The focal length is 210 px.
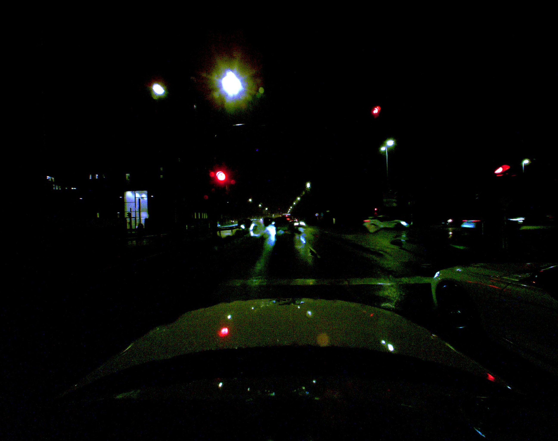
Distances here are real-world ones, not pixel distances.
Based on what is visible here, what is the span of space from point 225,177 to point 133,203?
1028 inches

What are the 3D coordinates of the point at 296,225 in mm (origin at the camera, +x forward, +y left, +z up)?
(22635, -1473, -675)

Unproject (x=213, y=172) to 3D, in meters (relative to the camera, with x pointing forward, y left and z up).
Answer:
(8.79, 2.94, 1.96)

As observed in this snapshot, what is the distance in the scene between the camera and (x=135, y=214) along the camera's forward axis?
1111 inches

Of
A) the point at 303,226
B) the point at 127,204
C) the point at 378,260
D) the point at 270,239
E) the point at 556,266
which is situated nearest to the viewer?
the point at 556,266

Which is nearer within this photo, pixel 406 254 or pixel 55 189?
pixel 55 189

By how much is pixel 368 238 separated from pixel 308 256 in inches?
324

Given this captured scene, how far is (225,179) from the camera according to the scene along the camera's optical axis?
8849 millimetres

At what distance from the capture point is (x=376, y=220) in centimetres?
2320

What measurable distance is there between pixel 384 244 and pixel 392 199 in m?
16.5

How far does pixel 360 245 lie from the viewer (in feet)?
38.2

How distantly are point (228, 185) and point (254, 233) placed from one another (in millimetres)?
9410

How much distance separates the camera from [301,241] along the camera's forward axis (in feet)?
44.9

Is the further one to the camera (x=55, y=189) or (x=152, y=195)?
(x=152, y=195)

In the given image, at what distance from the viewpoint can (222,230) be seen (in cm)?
1768

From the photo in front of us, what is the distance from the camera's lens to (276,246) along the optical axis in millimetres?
11663

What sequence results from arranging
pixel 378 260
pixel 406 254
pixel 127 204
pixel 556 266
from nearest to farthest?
pixel 556 266, pixel 378 260, pixel 406 254, pixel 127 204

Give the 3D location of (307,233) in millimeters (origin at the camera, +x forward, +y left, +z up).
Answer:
(20425, -2392, -1377)

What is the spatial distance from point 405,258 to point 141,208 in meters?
31.9

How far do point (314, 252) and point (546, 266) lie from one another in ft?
25.2

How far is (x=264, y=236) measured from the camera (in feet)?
60.6

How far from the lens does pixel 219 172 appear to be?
29.0 feet

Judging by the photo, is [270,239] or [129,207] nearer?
[270,239]
